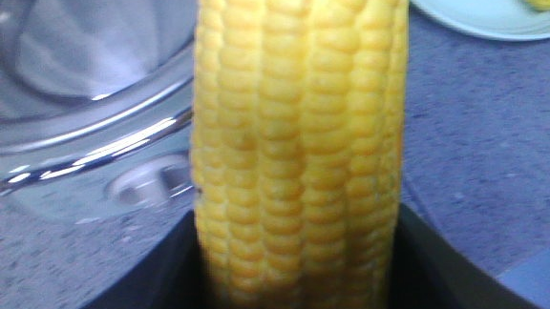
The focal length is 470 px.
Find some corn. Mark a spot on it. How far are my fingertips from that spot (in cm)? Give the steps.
Where the fingertips would meet: at (295, 238), depth: about 12.0 cm
Corn: at (302, 30), depth: about 8.3 cm
Ahead = object depth - fingertip depth = 8.3 - 12.0 = -3.7 cm
Right of the fingertips: about 0.1 cm
Down from the fingertips: about -4.6 cm
Total distance = sqrt(ahead^2 + right^2 + down^2) = sqrt((-3.7)^2 + 0.1^2 + (-4.6)^2) = 5.9 cm
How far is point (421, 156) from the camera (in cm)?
31.2
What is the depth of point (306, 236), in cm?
8.9
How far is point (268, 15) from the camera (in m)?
0.084
